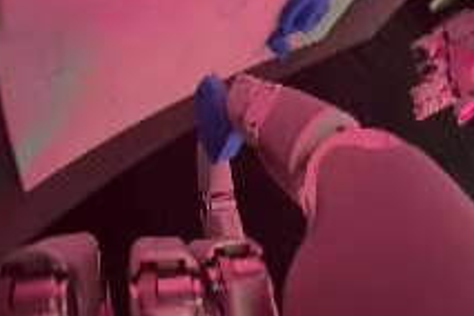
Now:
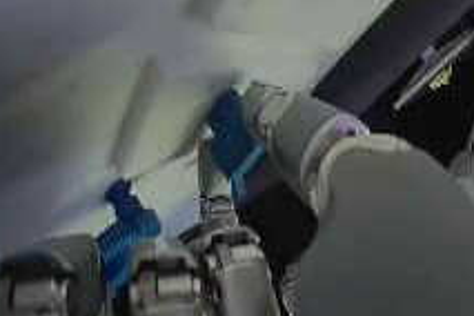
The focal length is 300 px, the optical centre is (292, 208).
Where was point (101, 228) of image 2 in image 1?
out of view
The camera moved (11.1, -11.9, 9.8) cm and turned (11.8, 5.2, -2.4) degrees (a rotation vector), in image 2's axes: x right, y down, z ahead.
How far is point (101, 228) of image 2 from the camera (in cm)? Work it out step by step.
In image 1: out of view, so can't triangulate
Estimated depth ≈ 15.4 cm
